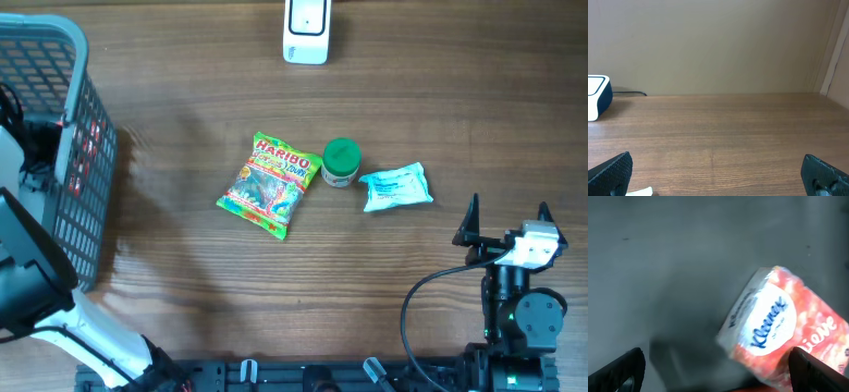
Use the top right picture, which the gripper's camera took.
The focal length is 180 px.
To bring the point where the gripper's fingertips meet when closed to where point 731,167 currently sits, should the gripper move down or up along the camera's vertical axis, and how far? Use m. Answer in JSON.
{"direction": "down", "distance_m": 0.100}

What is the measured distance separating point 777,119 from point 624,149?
406 mm

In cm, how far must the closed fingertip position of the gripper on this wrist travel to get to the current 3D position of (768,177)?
27.4

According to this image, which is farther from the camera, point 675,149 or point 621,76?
point 621,76

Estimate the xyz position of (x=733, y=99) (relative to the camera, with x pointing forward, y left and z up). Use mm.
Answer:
(631, -53, -5)

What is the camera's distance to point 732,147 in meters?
0.40

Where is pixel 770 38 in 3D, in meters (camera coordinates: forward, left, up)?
(0.608, -0.177, 0.204)

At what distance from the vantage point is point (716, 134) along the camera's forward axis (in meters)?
0.44

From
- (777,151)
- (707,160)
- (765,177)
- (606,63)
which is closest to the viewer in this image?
(765,177)

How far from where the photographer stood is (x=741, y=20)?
0.57m

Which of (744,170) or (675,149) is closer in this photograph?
(744,170)

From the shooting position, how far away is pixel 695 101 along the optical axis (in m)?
0.60

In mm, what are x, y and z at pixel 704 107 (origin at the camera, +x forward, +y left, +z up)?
(562, 44, -30)

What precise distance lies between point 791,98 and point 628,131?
1.824 feet

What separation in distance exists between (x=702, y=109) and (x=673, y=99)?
0.12 meters

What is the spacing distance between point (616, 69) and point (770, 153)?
52.9 cm

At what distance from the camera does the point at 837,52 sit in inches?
25.72

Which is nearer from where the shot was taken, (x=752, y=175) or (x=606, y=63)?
(x=752, y=175)

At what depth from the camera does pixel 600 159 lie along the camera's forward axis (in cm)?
34.0

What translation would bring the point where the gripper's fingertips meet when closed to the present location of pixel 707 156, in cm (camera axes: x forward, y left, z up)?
(27.3, 2.1, -8.6)

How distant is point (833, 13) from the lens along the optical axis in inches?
23.82

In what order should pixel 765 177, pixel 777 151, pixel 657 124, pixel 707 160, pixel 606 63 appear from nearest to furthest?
1. pixel 765 177
2. pixel 707 160
3. pixel 777 151
4. pixel 657 124
5. pixel 606 63

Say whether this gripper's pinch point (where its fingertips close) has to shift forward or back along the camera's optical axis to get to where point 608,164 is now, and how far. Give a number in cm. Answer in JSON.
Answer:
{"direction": "back", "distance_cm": 1.8}

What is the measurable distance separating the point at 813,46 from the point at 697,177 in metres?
0.60

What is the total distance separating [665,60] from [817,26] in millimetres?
538

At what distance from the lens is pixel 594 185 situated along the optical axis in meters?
0.07

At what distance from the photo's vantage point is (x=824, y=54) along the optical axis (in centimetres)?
66.6
